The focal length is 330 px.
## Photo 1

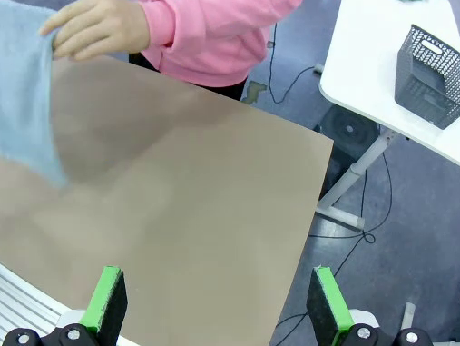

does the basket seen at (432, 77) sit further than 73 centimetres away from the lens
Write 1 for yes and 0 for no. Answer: 1
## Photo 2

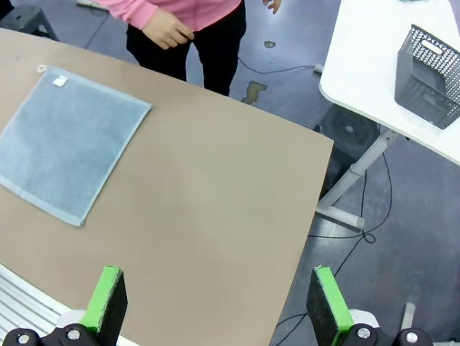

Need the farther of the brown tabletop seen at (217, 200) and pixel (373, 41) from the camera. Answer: pixel (373, 41)
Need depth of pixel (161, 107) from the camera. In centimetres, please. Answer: 77.8
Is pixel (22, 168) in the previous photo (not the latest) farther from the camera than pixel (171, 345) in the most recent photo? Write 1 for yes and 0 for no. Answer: 1
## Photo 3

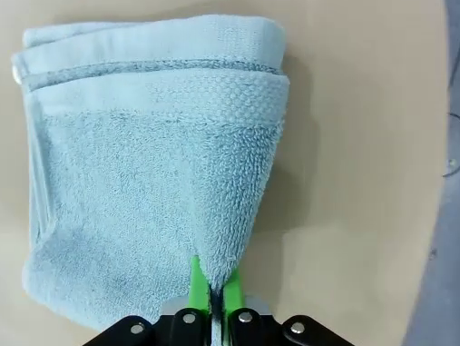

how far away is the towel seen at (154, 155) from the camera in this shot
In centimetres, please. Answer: 16.4
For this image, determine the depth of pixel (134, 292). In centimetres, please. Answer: 17.5
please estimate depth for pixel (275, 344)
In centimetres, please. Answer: 10.3
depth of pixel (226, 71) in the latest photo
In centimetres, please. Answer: 13.3
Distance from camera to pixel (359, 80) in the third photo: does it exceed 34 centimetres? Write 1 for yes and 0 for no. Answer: 0
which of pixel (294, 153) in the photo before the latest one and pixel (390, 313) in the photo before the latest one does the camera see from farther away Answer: pixel (390, 313) in the photo before the latest one
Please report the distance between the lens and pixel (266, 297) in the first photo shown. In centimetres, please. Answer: 60.9
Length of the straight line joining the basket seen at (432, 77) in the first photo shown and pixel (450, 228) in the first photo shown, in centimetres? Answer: 119.0
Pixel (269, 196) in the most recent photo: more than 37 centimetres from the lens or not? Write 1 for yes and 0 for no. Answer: 0
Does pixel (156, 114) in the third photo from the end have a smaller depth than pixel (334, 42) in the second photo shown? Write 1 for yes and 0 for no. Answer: 1
